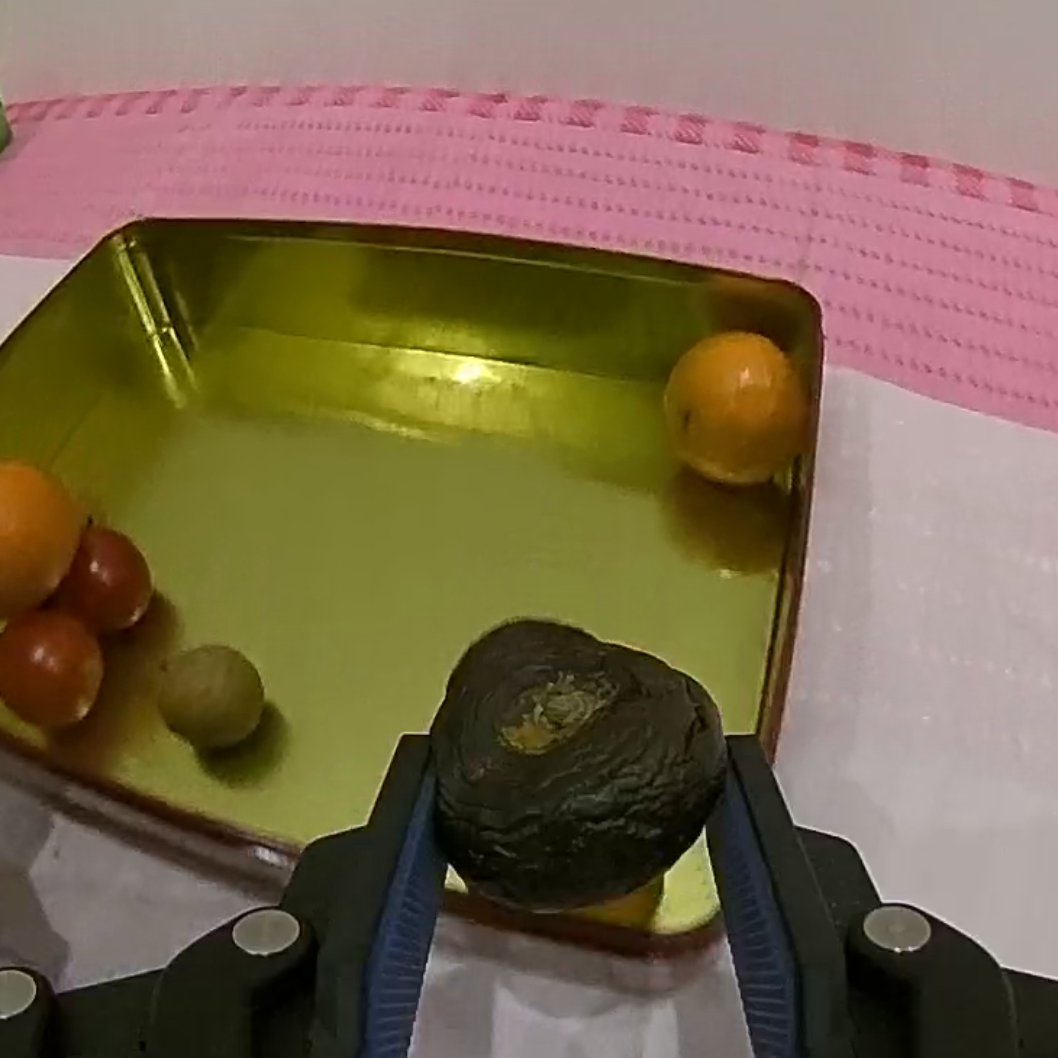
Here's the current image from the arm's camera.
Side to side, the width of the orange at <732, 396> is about 3.8 centimeters.
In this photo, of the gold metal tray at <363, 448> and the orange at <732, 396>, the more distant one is the gold metal tray.
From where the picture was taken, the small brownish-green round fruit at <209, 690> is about 19.1 centimeters away.
